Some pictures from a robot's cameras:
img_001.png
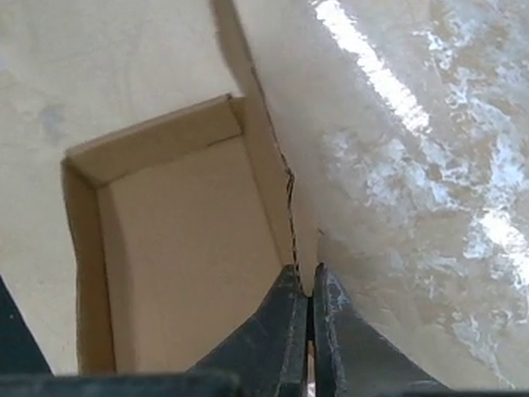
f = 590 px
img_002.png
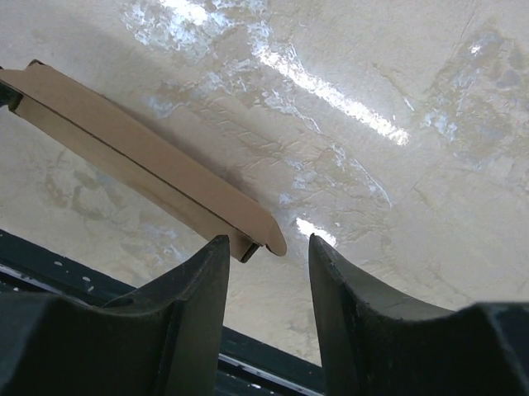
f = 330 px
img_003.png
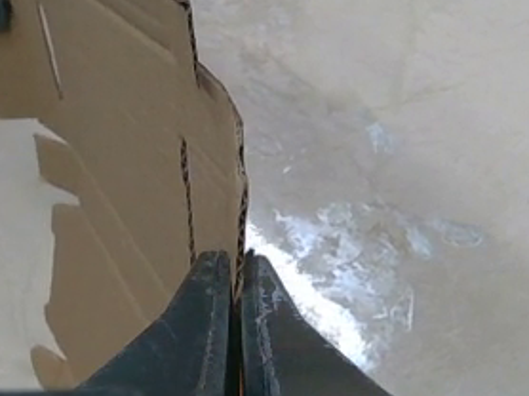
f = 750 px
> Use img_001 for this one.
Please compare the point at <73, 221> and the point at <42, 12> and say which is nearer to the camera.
the point at <73, 221>
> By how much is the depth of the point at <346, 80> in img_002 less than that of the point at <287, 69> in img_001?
2.7 inches
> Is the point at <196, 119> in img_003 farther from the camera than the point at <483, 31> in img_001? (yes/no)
no
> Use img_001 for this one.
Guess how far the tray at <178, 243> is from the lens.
10.5 inches
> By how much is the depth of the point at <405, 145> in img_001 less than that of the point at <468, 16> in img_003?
8.0 inches
